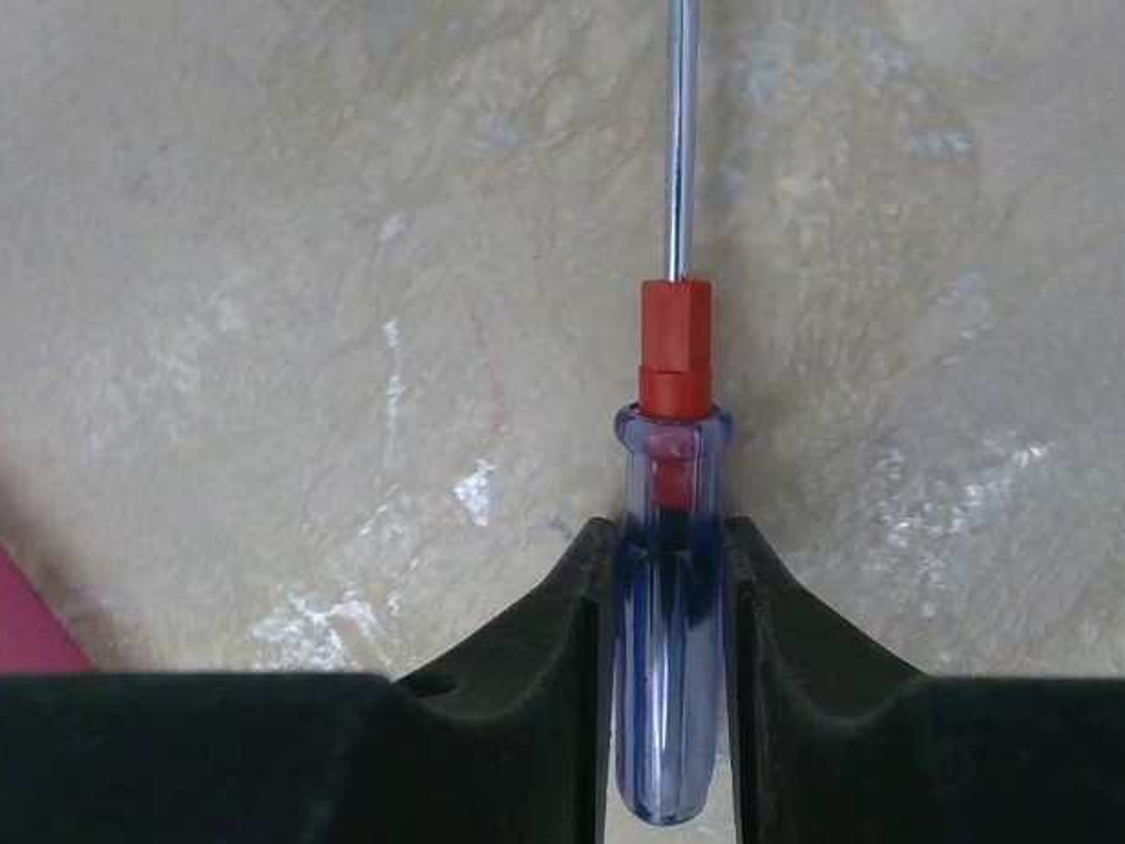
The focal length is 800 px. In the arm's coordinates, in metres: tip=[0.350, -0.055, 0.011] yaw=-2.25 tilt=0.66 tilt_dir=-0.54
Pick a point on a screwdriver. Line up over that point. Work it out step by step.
Screwdriver: at (672, 428)
Spot straight below the gripper: (671, 532)
Offset right in the image: about 0.002 m
Offset up in the image: about 0.023 m
Image right, in the arm's axes = (cos(yaw), sin(yaw)) = (cos(-2.25), sin(-2.25)) = (-0.628, -0.778)
Image up, in the arm's axes = (-sin(yaw), cos(yaw)) = (0.778, -0.628)
Move = offset right * image right + offset up * image up = 0.002 * (-0.628, -0.778) + 0.023 * (0.778, -0.628) = (0.017, -0.016) m
Goal = tip + move = (0.350, -0.055) + (0.017, -0.016) = (0.367, -0.071) m
Length of the move = sqrt(0.017^2 + (-0.016)^2) = 0.023 m
Already lined up (within 0.02 m)? 0.023 >= 0.02, so no
